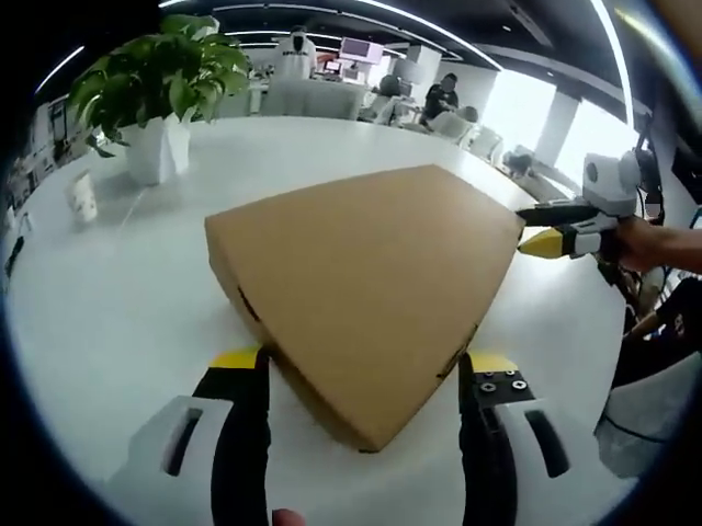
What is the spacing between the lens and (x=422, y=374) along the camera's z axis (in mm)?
85

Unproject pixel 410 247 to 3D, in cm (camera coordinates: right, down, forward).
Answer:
(3.0, -0.5, 14.1)

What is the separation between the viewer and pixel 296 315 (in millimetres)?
93

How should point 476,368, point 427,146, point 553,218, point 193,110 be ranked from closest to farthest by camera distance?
point 476,368 < point 553,218 < point 193,110 < point 427,146

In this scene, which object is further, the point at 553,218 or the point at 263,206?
the point at 553,218

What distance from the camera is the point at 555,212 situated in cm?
21.4

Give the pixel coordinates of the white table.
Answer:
(121, 296)

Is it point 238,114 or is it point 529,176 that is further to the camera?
point 529,176

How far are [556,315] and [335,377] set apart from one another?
367mm

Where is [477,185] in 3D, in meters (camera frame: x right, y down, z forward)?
(0.332, -0.197, 0.586)

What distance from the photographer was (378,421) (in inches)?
2.67

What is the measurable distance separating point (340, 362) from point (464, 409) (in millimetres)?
55

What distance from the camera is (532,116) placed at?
10.630 feet

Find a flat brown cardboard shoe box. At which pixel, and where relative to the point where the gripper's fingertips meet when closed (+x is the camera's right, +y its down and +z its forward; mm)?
[362, 279], offset (3, -38, -10)

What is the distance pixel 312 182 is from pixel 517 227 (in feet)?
1.026

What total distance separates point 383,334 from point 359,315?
14 millimetres

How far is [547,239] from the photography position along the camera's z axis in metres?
0.177

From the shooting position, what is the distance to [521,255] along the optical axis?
356 mm

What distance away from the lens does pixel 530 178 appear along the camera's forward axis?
3246mm
